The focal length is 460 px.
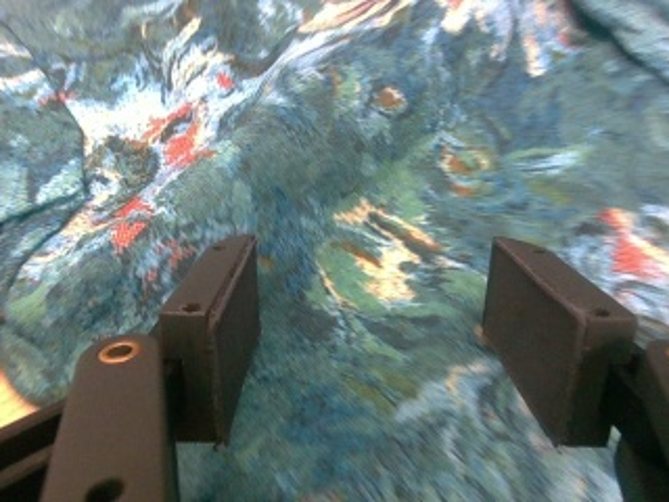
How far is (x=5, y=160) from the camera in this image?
10.3 cm

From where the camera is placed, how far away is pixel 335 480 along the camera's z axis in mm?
76

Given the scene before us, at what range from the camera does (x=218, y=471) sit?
0.075 metres

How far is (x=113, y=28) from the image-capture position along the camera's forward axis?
0.128m
